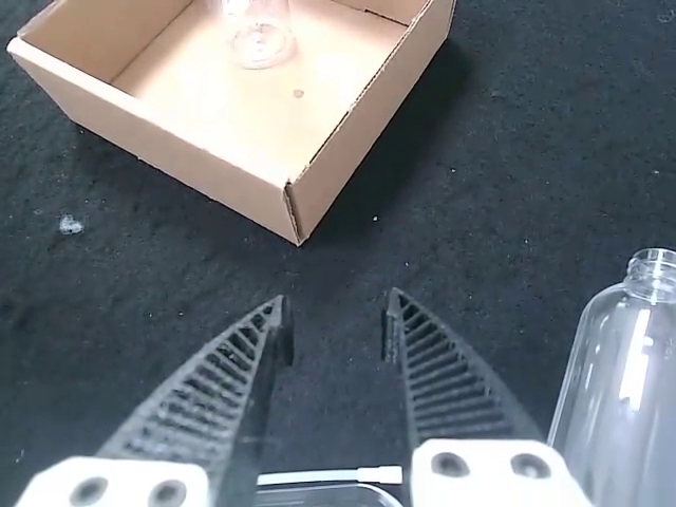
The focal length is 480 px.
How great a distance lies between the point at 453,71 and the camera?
267 millimetres

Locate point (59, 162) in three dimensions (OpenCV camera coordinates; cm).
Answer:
(-14.5, -4.6, 25.5)

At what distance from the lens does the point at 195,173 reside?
0.722 ft

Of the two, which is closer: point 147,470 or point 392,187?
point 147,470

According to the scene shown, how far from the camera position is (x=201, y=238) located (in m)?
0.23

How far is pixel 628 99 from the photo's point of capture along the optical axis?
0.25 meters

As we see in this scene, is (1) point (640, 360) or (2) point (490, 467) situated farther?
(1) point (640, 360)

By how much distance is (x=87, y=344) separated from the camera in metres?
0.21

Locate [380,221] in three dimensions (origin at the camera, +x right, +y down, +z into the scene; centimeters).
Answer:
(2.4, -1.3, 23.1)

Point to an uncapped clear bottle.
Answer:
(618, 370)

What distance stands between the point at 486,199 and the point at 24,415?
22.7 centimetres

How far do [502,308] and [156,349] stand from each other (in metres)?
0.15

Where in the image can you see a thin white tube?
[329,479]

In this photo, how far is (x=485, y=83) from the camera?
0.26 m

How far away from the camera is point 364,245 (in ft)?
0.74

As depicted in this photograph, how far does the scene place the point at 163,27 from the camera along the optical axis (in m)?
0.28

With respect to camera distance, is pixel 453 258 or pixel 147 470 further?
pixel 453 258

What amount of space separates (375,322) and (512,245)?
2.86 inches

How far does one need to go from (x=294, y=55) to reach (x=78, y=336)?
0.18m
